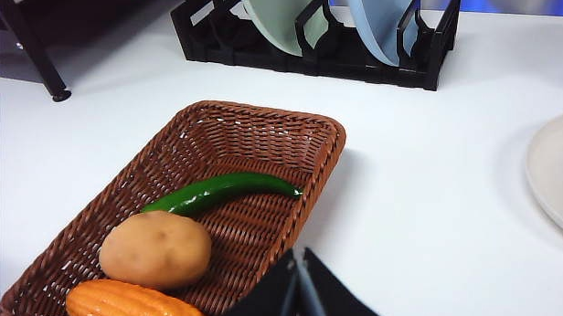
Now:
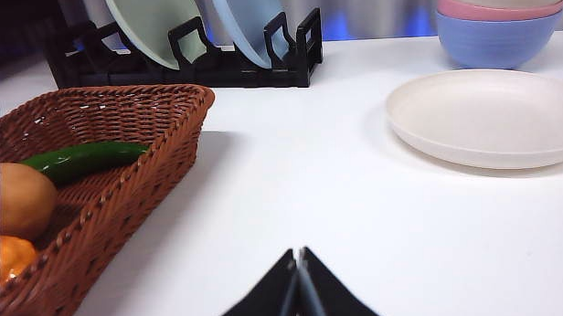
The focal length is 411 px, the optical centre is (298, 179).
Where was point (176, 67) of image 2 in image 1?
[299, 53]
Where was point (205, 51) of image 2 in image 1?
[327, 28]
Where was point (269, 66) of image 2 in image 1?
[395, 65]
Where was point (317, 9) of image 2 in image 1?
out of view
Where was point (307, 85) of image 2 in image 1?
[435, 88]
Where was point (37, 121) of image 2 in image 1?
[182, 136]
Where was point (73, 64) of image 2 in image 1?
[199, 36]
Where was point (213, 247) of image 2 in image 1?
hidden
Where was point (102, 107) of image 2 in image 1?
[237, 123]
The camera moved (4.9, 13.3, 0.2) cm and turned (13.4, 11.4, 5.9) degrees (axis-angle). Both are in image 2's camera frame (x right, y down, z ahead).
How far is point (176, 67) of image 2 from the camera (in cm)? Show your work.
Same point in image 1: (299, 53)
Lens distortion: small
With the camera's turn undone = (299, 53) rotated by (-13.4, -11.4, -5.9) degrees = (210, 156)
Shift in y = 156 − 67 = 89 px
Pixels from centre = 156 − 179 = -23 px
Depth = (focal length × move down − pixels from centre × move ahead) ÷ shift = (411 × 13.3 − (-23) × 0.2) ÷ 89 = (5466.3 − (-4.6)) ÷ 89 = 5470.9 ÷ 89 = 61.5 cm
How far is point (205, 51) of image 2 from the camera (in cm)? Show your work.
Same point in image 1: (327, 28)
Lens distortion: small
With the camera's turn undone = (327, 28) rotated by (-13.4, -11.4, -5.9) degrees = (235, 132)
Shift in y = 132 − 51 = 81 px
Pixels from centre = 132 − 179 = -47 px
Depth = (focal length × move down − pixels from centre × move ahead) ÷ shift = (411 × 13.3 − (-47) × 0.2) ÷ 81 = (5466.3 − (-9.4)) ÷ 81 = 5475.7 ÷ 81 = 67.6 cm
